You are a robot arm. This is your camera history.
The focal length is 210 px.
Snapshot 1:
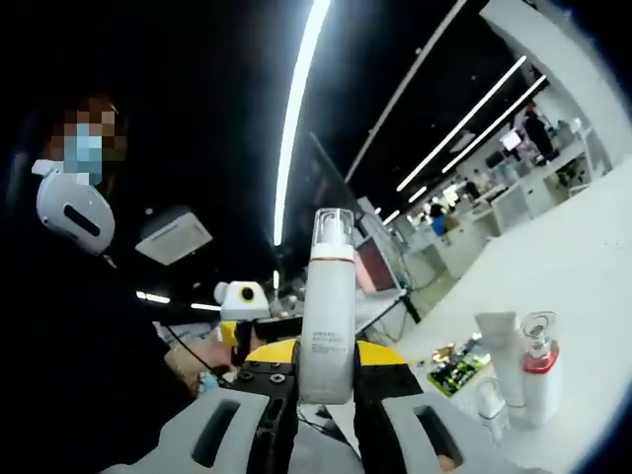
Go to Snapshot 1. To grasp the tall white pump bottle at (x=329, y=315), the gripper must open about 27 mm.
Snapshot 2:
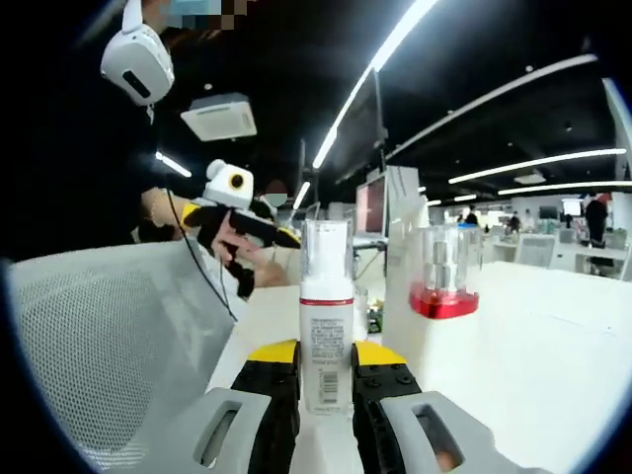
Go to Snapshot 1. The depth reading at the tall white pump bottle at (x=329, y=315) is 101 mm.
